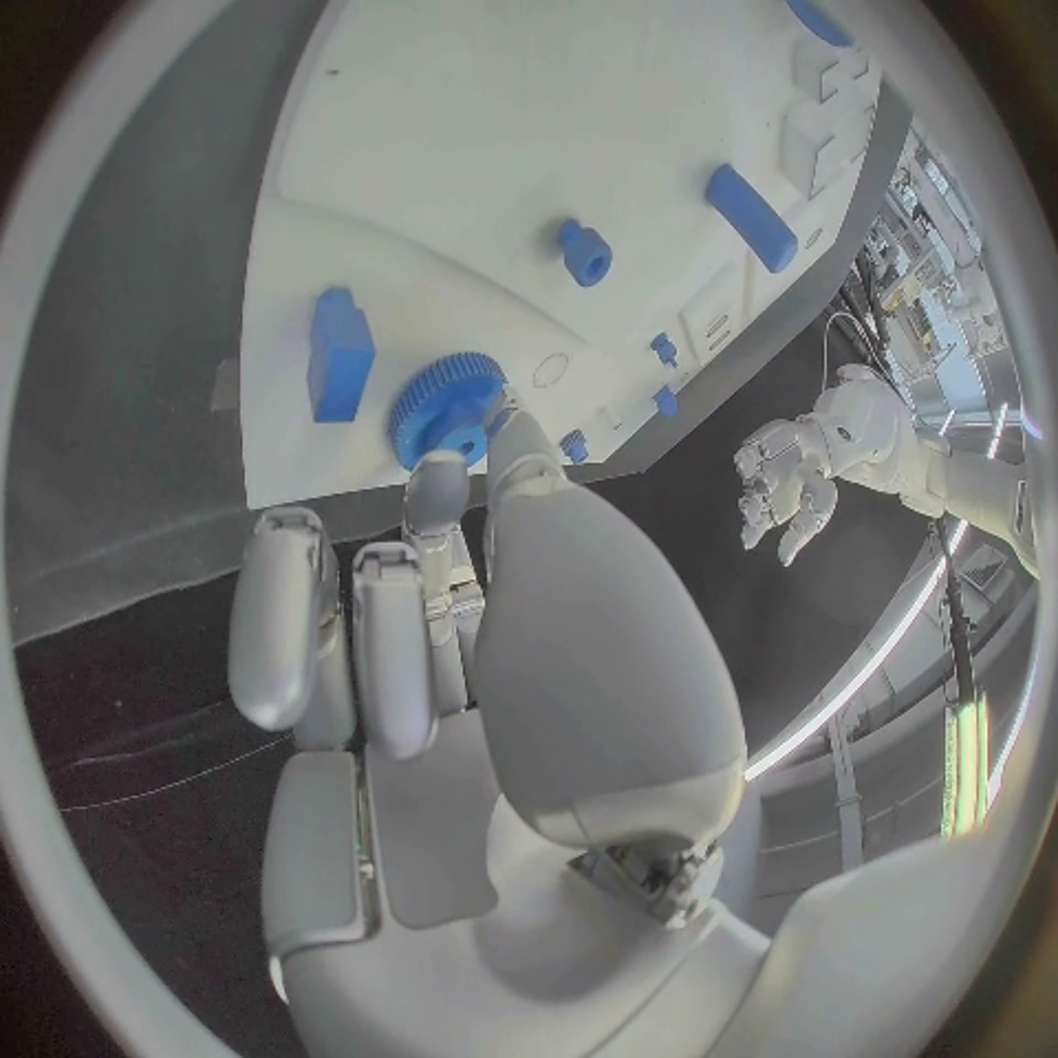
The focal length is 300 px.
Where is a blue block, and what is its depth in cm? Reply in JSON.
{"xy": [336, 355], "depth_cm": 5.7}
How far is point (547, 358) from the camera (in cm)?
14.9
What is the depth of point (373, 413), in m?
0.11
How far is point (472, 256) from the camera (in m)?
0.07
